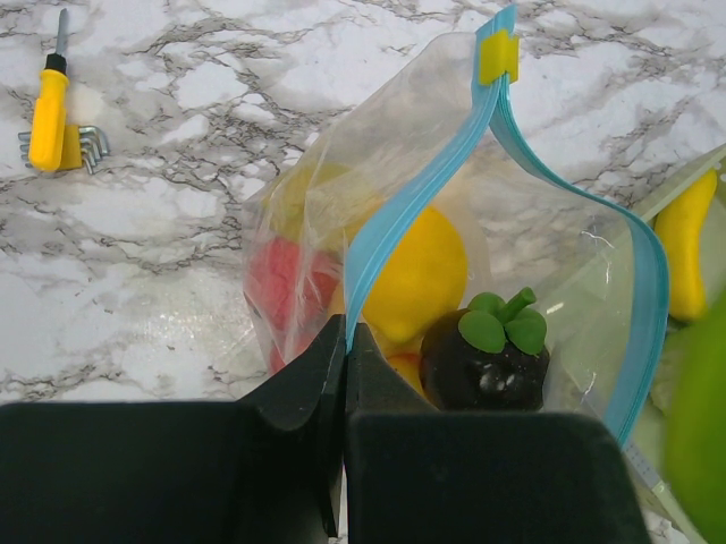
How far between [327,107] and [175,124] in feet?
0.418

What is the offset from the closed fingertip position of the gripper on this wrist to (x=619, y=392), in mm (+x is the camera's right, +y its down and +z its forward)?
(107, 27, 26)

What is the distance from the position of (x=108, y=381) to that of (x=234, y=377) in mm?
91

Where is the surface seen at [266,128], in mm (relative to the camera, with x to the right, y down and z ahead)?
(-85, -126, 374)

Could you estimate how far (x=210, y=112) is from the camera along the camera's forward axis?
0.368 meters

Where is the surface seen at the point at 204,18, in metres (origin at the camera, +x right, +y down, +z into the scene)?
(-0.140, -0.224, 0.380)

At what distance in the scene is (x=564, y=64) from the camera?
0.435m

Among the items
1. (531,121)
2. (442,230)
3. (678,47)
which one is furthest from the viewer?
(678,47)

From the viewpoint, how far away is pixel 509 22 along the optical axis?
0.435 feet

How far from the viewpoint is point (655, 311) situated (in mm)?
177

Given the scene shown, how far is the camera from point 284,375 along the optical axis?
0.093 meters

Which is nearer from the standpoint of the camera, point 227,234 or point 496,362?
point 496,362

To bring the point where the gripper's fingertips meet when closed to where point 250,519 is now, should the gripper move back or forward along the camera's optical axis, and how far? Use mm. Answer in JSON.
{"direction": "back", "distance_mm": 105}

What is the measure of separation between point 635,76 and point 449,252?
363 mm

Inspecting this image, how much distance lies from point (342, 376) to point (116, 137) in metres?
0.349

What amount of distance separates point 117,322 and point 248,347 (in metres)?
0.099

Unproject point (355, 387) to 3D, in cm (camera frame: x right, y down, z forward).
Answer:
(-0.2, 2.2, 8.8)

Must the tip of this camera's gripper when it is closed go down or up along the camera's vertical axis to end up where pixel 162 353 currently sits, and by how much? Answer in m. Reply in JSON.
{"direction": "down", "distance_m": 0.038}

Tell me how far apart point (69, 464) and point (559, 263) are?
1.370 feet

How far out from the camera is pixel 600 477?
3.0 cm

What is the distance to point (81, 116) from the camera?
0.350 meters

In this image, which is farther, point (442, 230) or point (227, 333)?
point (227, 333)

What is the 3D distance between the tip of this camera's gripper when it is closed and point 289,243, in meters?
0.150

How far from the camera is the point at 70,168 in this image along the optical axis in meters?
0.340

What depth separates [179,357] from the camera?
1.102 ft

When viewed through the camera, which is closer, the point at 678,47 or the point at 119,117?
the point at 119,117

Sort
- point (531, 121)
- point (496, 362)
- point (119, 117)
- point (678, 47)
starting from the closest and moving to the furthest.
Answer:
point (496, 362)
point (119, 117)
point (531, 121)
point (678, 47)
